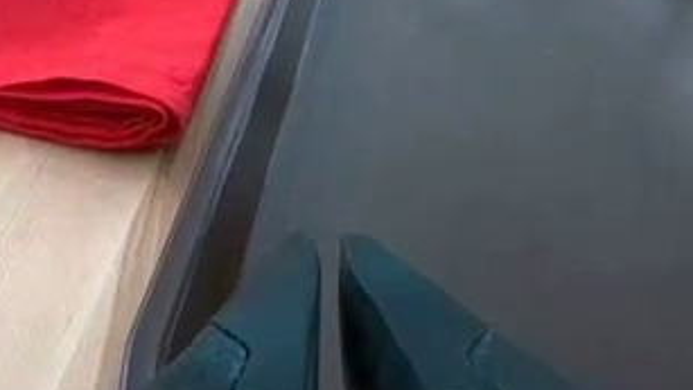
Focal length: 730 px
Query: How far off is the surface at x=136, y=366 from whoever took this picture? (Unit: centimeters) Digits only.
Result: 18.2
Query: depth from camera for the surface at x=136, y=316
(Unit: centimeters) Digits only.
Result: 19.5
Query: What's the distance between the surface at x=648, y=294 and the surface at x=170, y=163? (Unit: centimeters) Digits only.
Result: 16.9
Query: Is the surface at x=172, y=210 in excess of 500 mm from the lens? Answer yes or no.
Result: no
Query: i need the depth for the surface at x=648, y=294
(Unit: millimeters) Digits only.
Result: 262
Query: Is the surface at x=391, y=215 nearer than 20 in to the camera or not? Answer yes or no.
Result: yes
